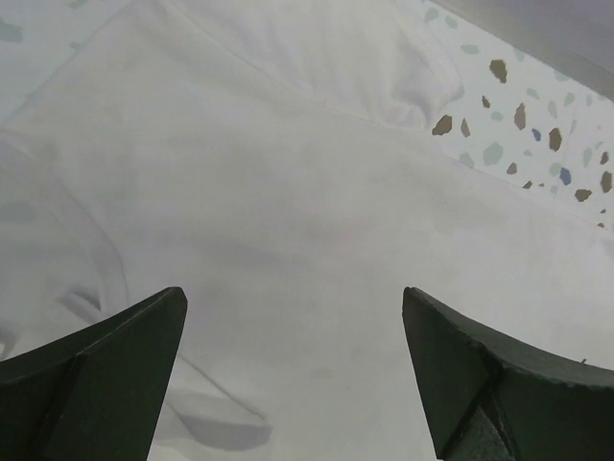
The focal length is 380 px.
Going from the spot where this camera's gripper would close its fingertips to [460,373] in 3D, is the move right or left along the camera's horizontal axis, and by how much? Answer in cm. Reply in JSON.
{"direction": "right", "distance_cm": 4.5}

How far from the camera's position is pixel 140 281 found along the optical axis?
21.5 centimetres

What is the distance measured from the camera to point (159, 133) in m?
0.21

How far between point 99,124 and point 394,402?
0.26m

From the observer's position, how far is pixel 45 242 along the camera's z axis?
0.20 m

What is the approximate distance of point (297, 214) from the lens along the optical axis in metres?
0.24

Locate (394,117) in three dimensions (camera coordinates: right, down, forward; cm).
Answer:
(5.7, -8.1, 26.1)

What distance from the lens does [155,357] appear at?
0.389 ft

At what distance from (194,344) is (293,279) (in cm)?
7.2

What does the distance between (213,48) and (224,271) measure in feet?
0.44

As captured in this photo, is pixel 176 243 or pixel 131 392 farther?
pixel 176 243

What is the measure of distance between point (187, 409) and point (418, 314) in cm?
16.9

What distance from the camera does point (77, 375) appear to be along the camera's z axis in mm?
79

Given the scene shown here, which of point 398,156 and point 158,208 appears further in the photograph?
point 398,156

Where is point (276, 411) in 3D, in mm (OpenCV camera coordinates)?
(-24, 116, 243)

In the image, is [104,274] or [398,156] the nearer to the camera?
[104,274]

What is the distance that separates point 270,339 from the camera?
9.44 inches

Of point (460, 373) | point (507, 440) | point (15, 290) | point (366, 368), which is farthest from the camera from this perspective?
point (366, 368)

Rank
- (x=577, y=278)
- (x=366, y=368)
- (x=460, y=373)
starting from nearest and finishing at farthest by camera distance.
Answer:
(x=460, y=373) → (x=366, y=368) → (x=577, y=278)

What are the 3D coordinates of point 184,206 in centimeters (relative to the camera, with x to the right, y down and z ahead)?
(-7.6, -1.6, 22.1)

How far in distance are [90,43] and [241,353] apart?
0.20 meters

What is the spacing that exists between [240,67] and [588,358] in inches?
14.78

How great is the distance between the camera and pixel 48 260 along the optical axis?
200mm

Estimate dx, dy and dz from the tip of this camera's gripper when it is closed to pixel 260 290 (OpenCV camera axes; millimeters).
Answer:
(-25, 12, 88)

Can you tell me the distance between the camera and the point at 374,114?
10.07 inches

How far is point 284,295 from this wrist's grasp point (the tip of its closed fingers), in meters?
0.10

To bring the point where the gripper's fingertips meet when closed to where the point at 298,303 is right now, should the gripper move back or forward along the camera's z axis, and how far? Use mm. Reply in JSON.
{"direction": "forward", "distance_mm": 97}
